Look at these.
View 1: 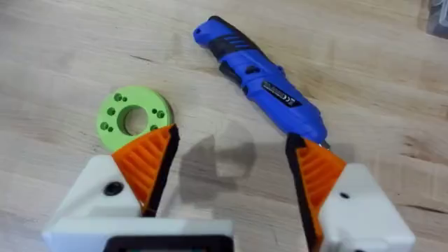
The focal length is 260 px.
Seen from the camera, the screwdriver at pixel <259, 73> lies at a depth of 29.6 centimetres.
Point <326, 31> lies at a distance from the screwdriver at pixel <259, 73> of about 12.8 centimetres.
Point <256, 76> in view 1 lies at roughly 29.6 centimetres from the camera.
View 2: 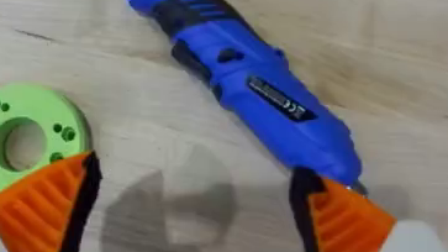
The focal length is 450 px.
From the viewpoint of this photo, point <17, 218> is 16.4 centimetres away.
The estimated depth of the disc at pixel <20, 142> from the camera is 31.4 centimetres.
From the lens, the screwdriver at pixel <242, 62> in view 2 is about 30.1 centimetres away.
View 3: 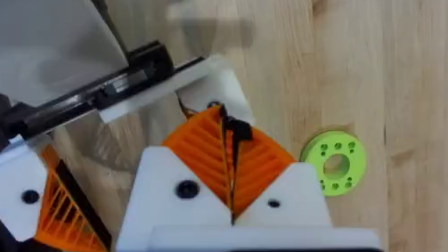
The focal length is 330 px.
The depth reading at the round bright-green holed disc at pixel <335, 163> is 44.7 centimetres.
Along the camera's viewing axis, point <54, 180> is 21.6 centimetres out.
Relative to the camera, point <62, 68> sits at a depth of 15.6 centimetres.
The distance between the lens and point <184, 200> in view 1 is 31.3 centimetres.
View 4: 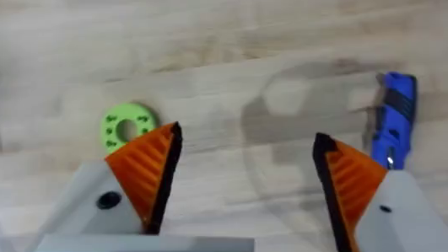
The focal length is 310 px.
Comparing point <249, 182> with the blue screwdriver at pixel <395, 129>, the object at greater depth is point <249, 182>.
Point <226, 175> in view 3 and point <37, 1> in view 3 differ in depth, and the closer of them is point <37, 1> in view 3.
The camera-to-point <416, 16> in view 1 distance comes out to 34.9 centimetres.
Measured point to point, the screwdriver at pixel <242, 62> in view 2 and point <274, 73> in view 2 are 2.2 centimetres apart.
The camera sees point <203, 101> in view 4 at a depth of 49.4 centimetres.
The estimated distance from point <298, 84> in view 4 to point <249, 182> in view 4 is 17.2 centimetres.
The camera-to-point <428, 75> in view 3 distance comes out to 43.6 centimetres.
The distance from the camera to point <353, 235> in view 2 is 17.0 centimetres.
